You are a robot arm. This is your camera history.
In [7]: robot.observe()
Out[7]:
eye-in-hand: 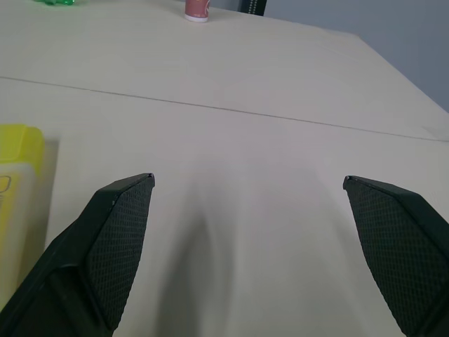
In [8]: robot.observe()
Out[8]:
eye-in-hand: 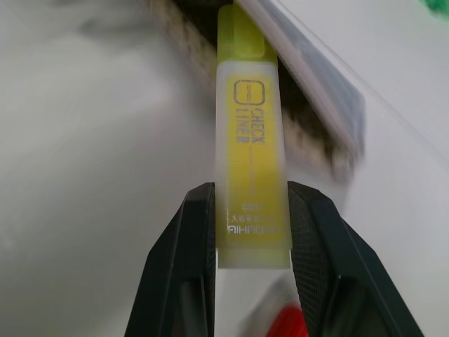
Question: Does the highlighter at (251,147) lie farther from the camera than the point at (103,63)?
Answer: nope

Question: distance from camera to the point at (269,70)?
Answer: 10.9 cm

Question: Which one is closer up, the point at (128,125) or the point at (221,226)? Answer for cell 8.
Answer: the point at (221,226)

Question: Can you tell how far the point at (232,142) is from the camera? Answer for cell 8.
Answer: 9.7 cm

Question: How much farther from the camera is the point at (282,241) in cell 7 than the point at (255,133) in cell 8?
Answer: 4.8 cm

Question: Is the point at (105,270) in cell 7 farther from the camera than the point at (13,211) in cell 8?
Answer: nope

